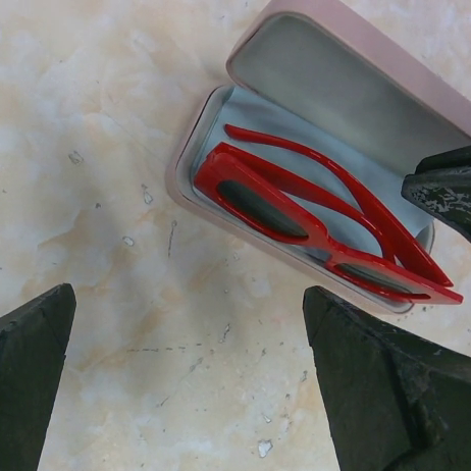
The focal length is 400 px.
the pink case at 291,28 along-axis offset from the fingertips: 8.0cm
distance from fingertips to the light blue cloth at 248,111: 10.9cm
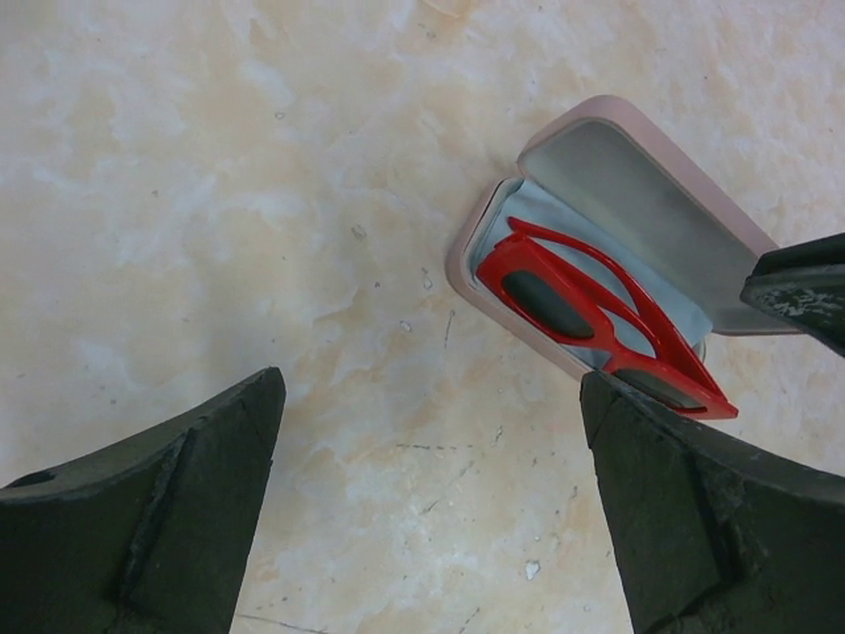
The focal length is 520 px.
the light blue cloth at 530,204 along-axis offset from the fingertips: 13.0cm
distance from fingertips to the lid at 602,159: 13.7cm
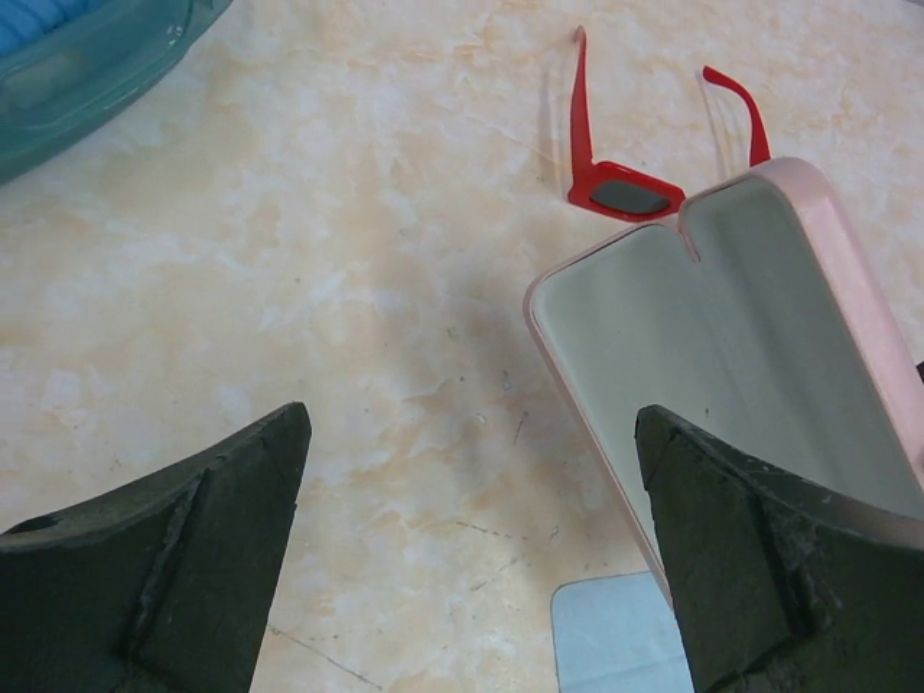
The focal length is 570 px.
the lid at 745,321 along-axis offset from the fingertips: 5.3cm
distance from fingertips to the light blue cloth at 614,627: 19.5cm
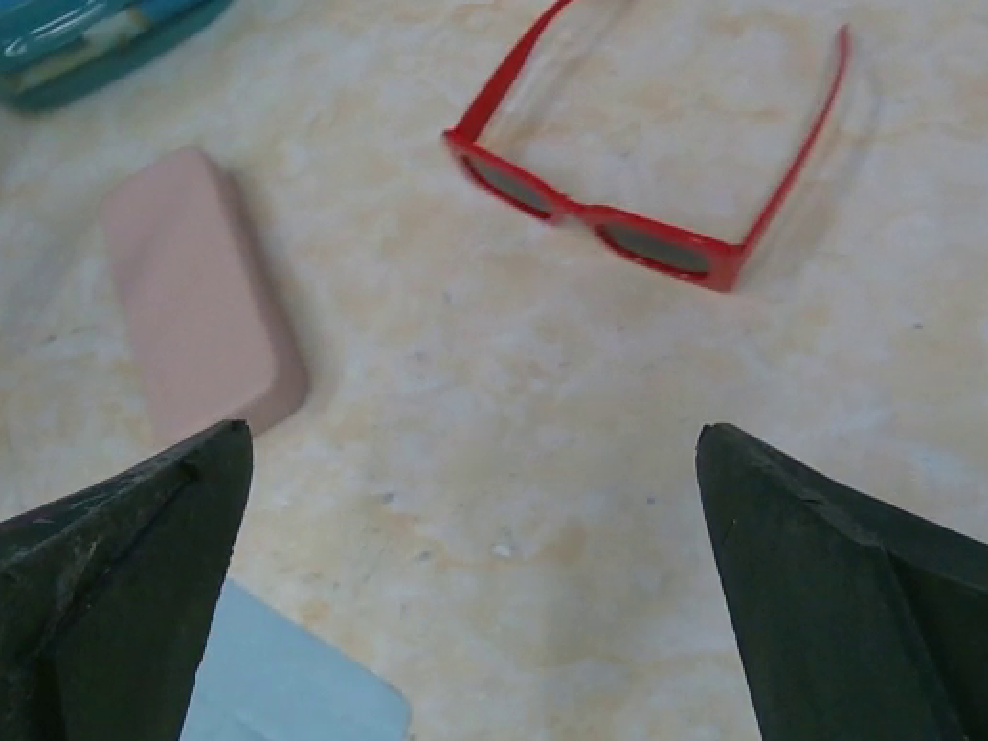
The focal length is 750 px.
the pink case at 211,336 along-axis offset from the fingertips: 14.2cm
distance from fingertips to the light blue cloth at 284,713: 22.2cm
